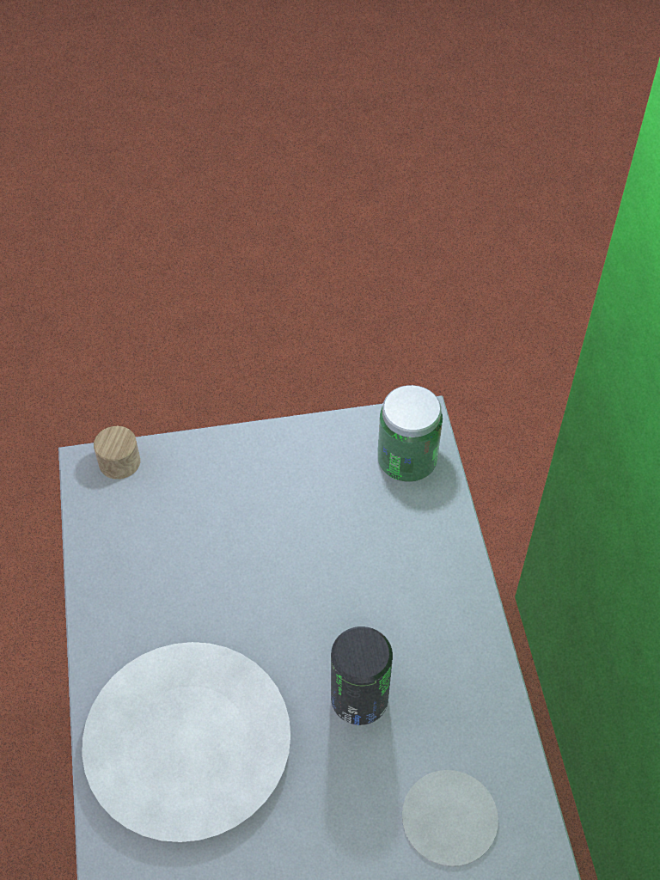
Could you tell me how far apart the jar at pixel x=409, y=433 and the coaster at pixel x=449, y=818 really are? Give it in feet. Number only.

1.5

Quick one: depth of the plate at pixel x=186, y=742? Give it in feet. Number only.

4.3

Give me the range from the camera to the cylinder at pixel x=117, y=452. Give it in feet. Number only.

4.9

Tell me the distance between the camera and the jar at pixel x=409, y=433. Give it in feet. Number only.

4.7

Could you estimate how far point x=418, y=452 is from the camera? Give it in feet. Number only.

4.8

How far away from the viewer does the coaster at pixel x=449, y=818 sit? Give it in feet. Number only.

4.2

